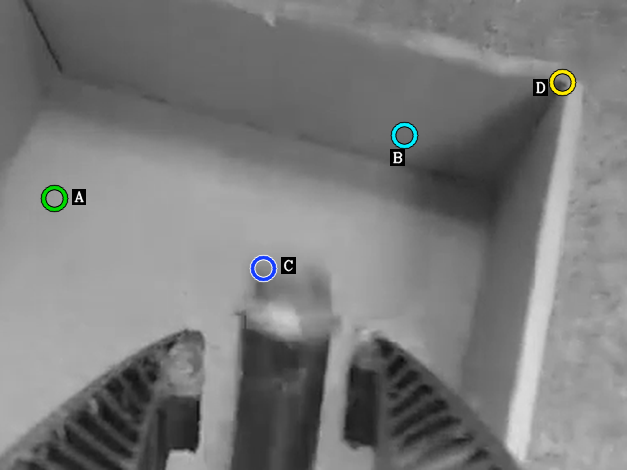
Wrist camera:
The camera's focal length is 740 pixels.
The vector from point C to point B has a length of 0.05m.
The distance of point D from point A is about 0.14m.
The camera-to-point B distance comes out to 0.21m.
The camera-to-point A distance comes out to 0.21m.
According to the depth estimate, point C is 0.20m from the camera.
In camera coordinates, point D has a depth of 0.18m.
